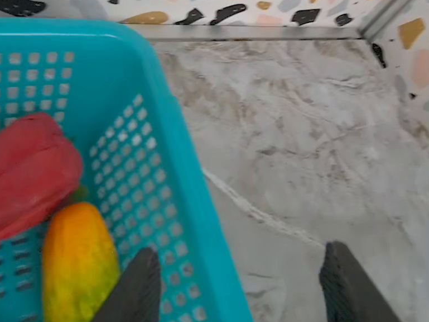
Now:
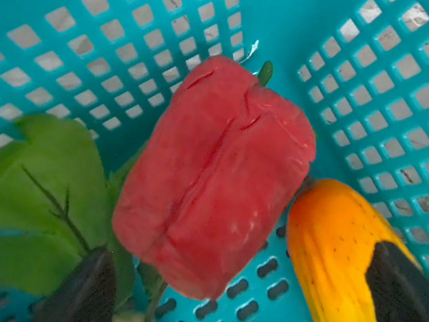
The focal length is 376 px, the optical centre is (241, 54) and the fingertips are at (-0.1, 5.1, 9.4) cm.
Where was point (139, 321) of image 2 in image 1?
out of view
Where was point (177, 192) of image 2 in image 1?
out of view
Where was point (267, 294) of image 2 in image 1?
[15, 288]
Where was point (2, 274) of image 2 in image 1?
out of view
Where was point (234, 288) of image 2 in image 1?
out of view
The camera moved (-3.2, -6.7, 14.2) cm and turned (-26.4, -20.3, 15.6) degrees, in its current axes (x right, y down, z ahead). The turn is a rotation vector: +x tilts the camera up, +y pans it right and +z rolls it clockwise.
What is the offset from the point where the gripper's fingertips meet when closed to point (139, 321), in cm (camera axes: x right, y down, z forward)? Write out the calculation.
Same point in image 1: out of view, so can't triangulate
Depth by eye ~ 13.6 cm
Right of the camera ~ -3.7 cm
Down from the camera ~ 9.0 cm
From the fingertips = (right, down, depth) - fingertips = (-3.7, 9.0, 13.6) - (-0.1, 5.1, 9.4) = (-3.6, 3.9, 4.2) cm
Is that point where the fingertips would close? no
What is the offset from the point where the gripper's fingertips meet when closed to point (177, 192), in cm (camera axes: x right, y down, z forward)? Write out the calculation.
Same point in image 1: out of view, so can't triangulate
Depth by eye ~ 11.9 cm
Right of the camera ~ -2.0 cm
Down from the camera ~ 4.1 cm
From the fingertips = (right, down, depth) - fingertips = (-2.0, 4.1, 11.9) - (-0.1, 5.1, 9.4) = (-1.9, -1.0, 2.5) cm
Is that point where the fingertips would close? no
